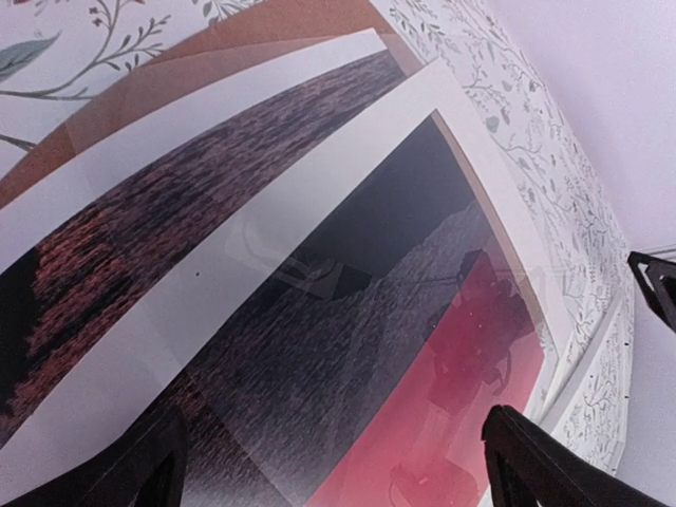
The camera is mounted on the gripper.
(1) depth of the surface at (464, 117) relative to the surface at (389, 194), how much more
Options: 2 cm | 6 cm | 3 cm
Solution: 6 cm
